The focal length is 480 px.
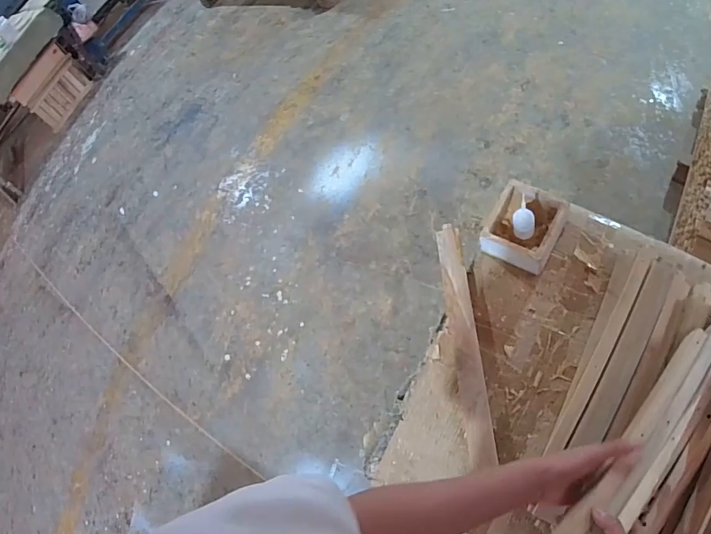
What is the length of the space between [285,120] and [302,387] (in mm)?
1180

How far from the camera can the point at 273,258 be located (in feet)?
5.884

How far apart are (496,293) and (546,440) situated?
245mm

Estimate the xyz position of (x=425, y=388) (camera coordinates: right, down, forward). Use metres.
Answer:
(0.106, 0.187, 0.726)

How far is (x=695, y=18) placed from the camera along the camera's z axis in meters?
1.668

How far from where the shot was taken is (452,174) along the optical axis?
1694mm

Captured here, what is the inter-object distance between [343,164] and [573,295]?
1.309 meters

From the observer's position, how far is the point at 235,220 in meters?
1.951

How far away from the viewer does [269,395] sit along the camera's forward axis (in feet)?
5.277

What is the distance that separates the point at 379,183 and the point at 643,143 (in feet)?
3.315

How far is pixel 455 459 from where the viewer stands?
0.671m

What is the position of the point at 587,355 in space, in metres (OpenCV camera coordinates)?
(0.344, 0.129, 0.650)

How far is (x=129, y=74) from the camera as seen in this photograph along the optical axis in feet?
9.198

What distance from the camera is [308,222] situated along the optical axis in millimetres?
1816

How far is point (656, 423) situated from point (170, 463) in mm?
1710

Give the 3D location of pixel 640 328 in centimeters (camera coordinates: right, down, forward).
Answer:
(40.5, 8.3, 60.0)

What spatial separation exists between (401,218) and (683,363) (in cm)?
127.6

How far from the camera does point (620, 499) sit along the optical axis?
0.422 m
